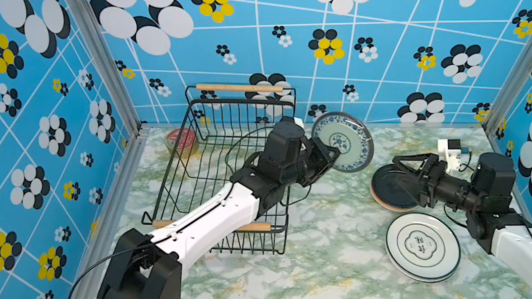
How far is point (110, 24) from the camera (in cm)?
98.3
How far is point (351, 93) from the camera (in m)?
1.17
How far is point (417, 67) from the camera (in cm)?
110.3
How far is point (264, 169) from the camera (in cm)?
66.4
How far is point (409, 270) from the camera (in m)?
0.88
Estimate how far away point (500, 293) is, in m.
0.87
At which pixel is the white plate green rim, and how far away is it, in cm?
(421, 246), 92.3 cm
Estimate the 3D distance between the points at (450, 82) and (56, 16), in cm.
107.9
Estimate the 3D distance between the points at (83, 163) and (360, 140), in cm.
72.7
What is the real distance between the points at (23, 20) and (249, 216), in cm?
63.5
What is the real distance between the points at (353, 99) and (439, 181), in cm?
52.2
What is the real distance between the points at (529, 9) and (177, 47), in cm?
94.1
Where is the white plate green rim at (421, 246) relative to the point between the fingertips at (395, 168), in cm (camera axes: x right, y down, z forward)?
9.4, 19.7, 10.5
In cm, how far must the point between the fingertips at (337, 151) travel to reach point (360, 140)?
6.8
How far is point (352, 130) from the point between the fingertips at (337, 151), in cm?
6.9
